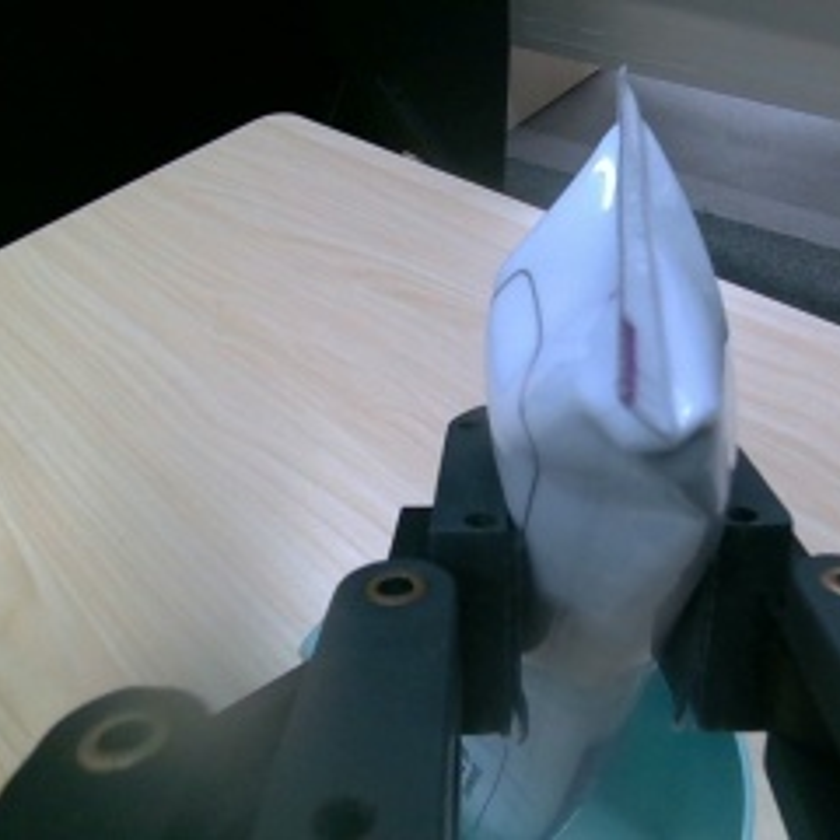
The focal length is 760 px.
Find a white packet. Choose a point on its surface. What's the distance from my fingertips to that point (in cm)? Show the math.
Where the fingertips would meet: pixel (569, 463), depth ~ 11.2 cm
White packet: pixel (607, 330), depth ~ 7.1 cm
Ahead = object depth - fingertip depth = 7.1 - 11.2 = -4.1 cm
Right of the fingertips ~ 0.0 cm
Down from the fingertips ~ -1.5 cm
Total distance = sqrt(ahead**2 + right**2 + down**2) = sqrt((-4.1)**2 + 0.0**2 + (-1.5)**2) = 4.4 cm
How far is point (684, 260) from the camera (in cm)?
7.5
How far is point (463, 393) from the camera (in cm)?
37.8
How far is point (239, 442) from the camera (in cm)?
36.8
